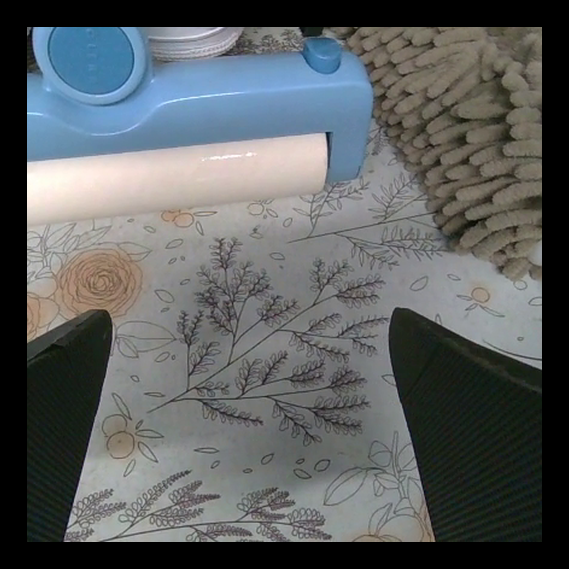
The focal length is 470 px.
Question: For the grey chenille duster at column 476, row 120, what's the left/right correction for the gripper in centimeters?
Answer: It comes to 10.2 centimetres right.

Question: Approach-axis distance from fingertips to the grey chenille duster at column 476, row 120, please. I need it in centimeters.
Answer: Estimated 9.9 centimetres.

